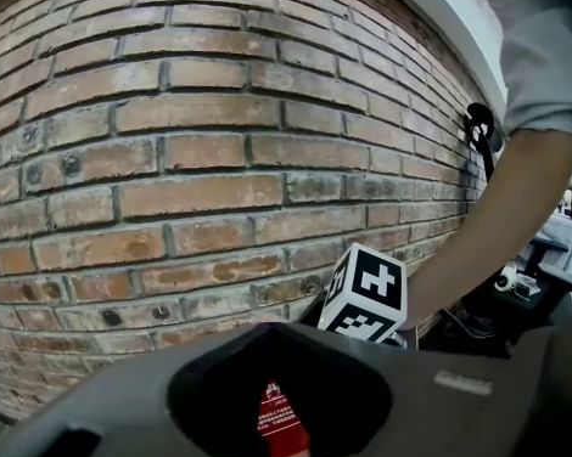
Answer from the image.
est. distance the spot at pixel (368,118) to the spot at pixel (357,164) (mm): 104
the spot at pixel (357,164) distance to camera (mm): 337
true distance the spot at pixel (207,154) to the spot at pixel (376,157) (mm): 325
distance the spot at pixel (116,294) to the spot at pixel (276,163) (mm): 323
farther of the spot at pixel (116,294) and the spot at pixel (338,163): spot at pixel (338,163)
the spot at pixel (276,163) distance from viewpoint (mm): 272
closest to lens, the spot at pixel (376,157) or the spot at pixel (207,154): spot at pixel (207,154)
